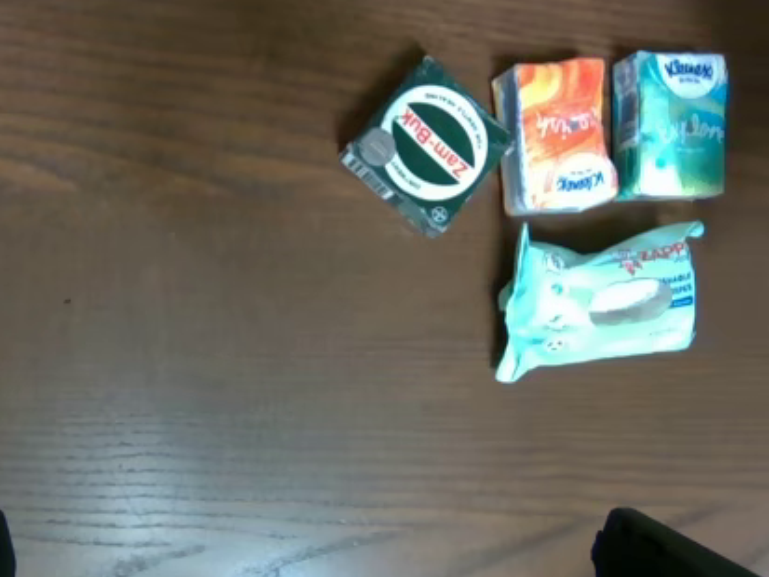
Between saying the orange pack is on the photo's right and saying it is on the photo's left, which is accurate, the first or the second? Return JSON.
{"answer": "the first"}
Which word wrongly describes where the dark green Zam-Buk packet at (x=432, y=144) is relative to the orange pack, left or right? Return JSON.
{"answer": "right"}
